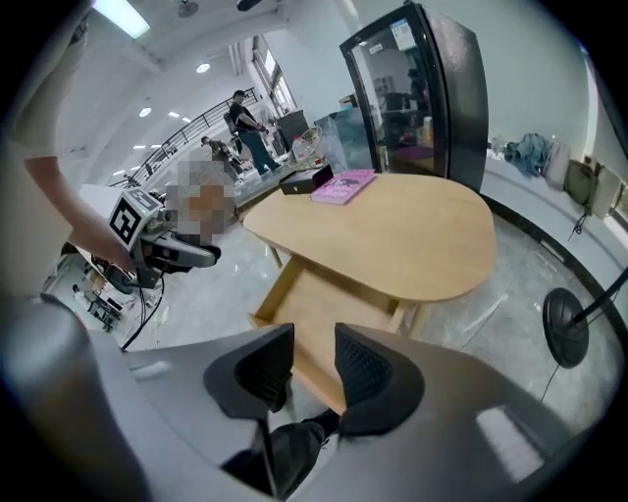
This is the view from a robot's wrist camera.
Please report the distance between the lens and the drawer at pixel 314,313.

40 cm

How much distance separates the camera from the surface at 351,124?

117 cm

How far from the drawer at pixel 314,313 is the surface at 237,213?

232 cm

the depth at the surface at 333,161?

159 cm

